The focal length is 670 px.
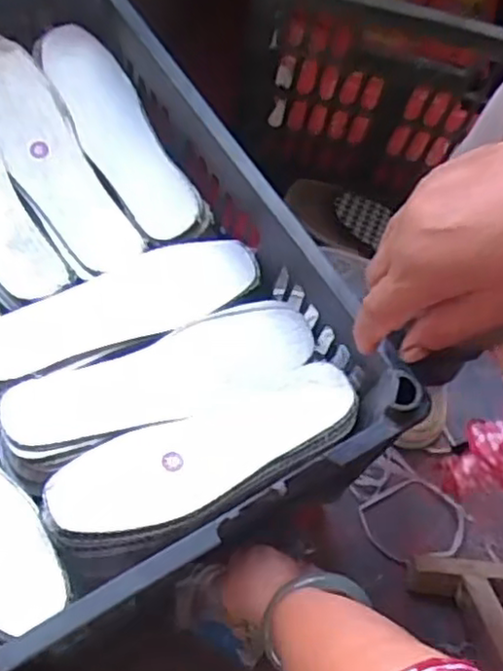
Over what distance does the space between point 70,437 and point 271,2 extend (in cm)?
45.6

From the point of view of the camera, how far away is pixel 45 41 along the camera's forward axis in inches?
24.56

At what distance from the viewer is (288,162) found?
33.37 inches

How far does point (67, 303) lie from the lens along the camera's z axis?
1.705 feet

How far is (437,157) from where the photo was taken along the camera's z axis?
2.642 ft

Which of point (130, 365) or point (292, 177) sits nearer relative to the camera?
point (130, 365)

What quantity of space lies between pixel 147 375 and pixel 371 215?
1.414ft

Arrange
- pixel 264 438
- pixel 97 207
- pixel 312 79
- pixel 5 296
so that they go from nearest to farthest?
pixel 264 438, pixel 5 296, pixel 97 207, pixel 312 79

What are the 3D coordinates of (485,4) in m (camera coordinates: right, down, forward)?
(0.334, -0.468, 1.040)

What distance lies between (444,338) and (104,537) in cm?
23.7

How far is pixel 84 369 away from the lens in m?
0.487

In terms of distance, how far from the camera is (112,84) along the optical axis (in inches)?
24.60

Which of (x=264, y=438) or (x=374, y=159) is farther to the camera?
(x=374, y=159)

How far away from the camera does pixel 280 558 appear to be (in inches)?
18.81

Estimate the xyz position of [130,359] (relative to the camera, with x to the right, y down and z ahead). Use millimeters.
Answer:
(-90, 19, 495)

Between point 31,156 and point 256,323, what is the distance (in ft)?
0.813

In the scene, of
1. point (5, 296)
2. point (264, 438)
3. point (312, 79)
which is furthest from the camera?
point (312, 79)

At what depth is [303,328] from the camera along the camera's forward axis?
51.4cm

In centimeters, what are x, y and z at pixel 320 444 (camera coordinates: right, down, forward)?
(4.8, 7.6, 46.3)

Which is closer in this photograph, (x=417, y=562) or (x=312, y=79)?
(x=417, y=562)

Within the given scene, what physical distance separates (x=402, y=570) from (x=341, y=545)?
0.066 m

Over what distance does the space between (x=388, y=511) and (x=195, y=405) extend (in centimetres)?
30.9

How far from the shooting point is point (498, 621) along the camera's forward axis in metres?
0.590
